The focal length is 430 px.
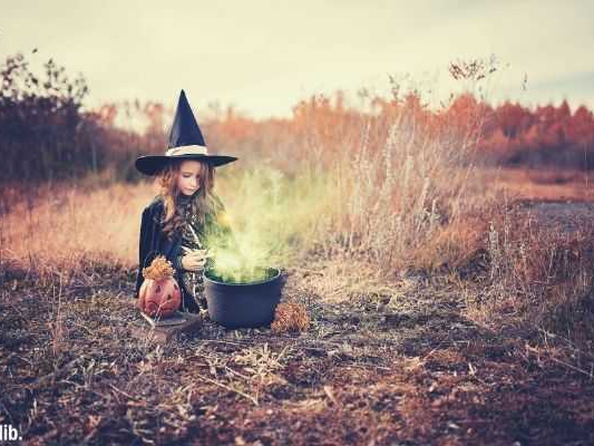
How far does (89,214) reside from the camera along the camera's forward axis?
15.6 ft

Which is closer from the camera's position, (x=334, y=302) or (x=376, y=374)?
(x=376, y=374)

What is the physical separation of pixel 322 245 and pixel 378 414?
2.91m

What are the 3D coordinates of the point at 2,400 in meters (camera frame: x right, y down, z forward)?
(-1.43, 0.86, 2.06)

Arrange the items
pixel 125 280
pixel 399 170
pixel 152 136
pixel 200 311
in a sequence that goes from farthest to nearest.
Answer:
pixel 152 136, pixel 399 170, pixel 125 280, pixel 200 311

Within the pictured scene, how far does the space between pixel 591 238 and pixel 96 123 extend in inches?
320

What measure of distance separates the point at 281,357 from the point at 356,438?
750 mm

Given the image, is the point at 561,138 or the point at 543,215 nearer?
the point at 543,215

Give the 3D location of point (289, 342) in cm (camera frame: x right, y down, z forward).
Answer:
(-5, 75, 272)

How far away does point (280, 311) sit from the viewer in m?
2.86

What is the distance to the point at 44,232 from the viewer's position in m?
4.30

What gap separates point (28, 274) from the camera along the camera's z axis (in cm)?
369

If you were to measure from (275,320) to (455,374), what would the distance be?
3.69 ft

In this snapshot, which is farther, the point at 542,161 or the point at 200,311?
the point at 542,161

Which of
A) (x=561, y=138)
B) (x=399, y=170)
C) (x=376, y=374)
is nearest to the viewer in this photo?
(x=376, y=374)

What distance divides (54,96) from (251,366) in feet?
22.6

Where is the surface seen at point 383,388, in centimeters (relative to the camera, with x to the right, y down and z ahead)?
(44, 84, 220)

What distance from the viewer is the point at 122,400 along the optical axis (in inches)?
81.8

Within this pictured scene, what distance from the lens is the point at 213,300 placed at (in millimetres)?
2710

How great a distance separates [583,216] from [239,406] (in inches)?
143

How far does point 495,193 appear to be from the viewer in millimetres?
5134

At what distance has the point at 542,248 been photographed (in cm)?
330

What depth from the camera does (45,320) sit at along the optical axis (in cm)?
300
